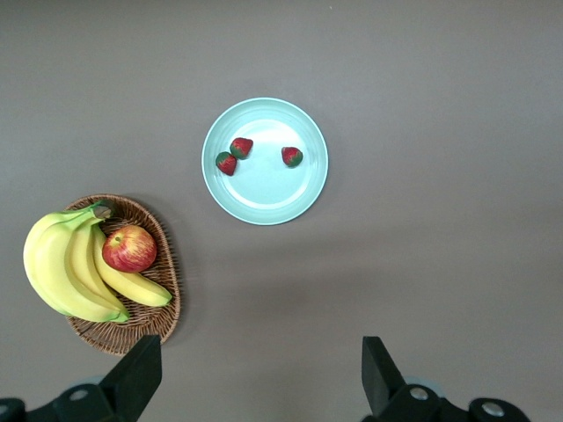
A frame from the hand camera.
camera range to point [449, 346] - 58.6 centimeters.
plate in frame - Yep.
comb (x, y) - Comb not found.
